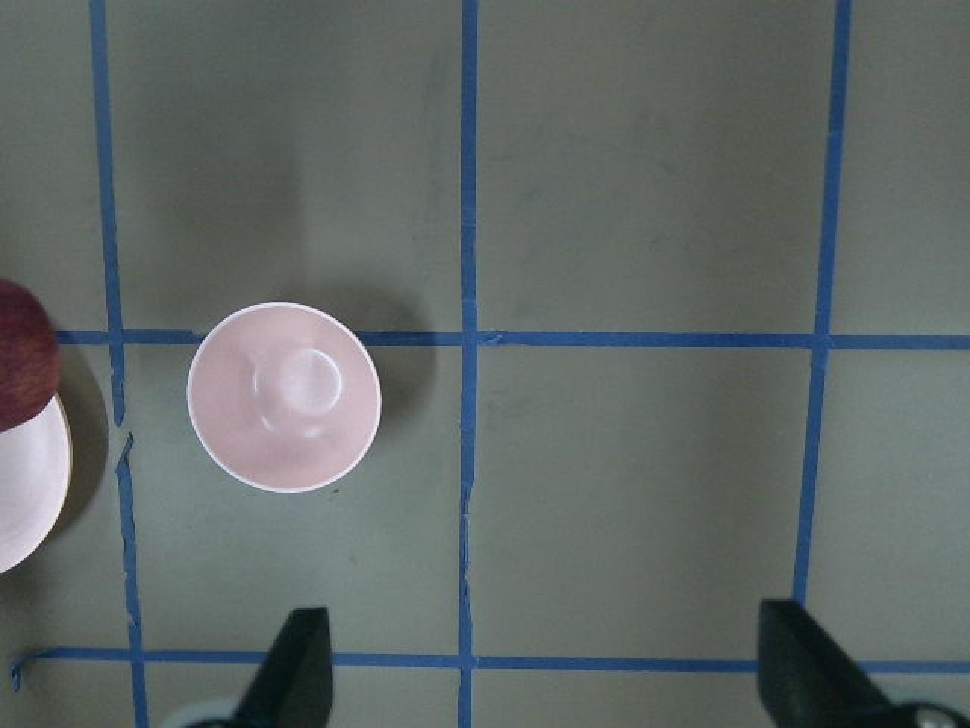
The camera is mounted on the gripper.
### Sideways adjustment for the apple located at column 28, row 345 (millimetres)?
Something like 236 mm left.

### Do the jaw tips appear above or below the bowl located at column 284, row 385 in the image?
The jaw tips appear below the bowl located at column 284, row 385 in the image.

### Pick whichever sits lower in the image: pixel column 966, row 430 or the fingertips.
In the image, the fingertips appear lower than pixel column 966, row 430.

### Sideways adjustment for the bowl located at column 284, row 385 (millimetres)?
Something like 156 mm left.

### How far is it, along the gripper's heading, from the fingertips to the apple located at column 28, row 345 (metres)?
0.183 m from the fingertips.

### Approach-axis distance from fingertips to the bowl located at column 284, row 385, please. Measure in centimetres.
Close to 32.9 cm.

